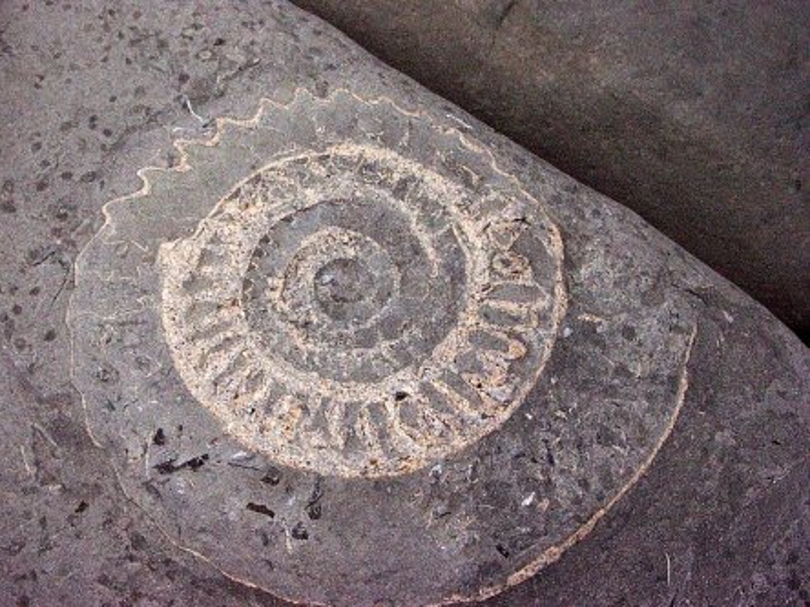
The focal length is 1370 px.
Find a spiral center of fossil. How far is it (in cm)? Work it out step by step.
Position in the image: (343, 287)
Edges: (320, 305), (369, 268)
Apparent size = sqrt((369 - 320)^2 + (305 - 268)^2) = 61 px
Real size: about 1.9 cm
Depth = focal length * real size / apparent size = 1370 * 1.9 / 61 = 42.7 cm
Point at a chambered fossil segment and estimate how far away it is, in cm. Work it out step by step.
Position in the image: (360, 360)
Edges: (81, 261), (655, 452)
Apparent size = sqrt((655 - 81)^2 + (452 - 261)^2) = 605 px
Real size: about 18.1 cm
Depth = focal length * real size / apparent size = 1370 * 18.1 / 605 = 41.0 cm
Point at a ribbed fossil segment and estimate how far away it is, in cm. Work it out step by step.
Position in the image: (362, 310)
Edges: (165, 318), (559, 303)
Apparent size = sqrt((559 - 165)^2 + (318 - 303)^2) = 394 px
Real size: about 11.9 cm
Depth = focal length * real size / apparent size = 1370 * 11.9 / 394 = 41.4 cm
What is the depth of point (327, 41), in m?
0.471
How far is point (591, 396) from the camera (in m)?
0.411
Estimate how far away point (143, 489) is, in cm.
40.7
